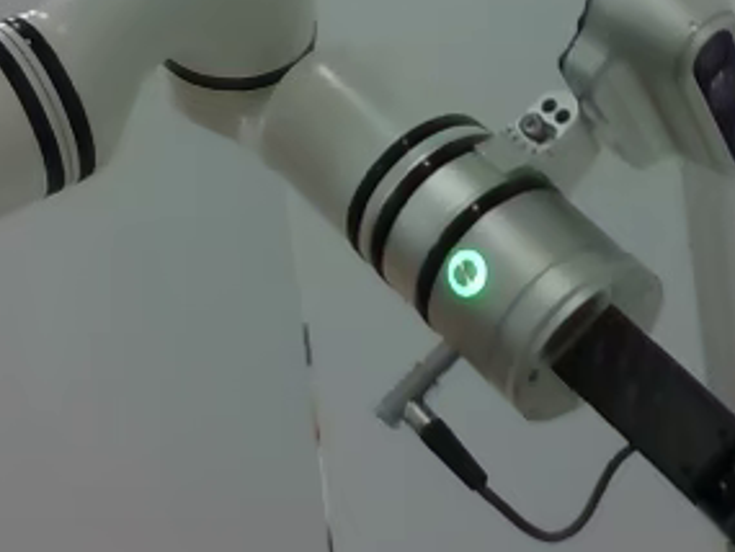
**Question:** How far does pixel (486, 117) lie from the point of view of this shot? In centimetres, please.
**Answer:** 149 cm.

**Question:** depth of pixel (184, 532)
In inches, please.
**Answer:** 61 in.

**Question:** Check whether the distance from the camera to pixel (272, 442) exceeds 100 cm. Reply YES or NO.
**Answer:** YES.

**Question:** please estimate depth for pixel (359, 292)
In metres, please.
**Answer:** 1.53 m.

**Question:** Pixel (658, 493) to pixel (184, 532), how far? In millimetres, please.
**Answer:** 465 mm.

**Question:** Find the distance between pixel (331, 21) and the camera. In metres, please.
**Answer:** 1.50 m.

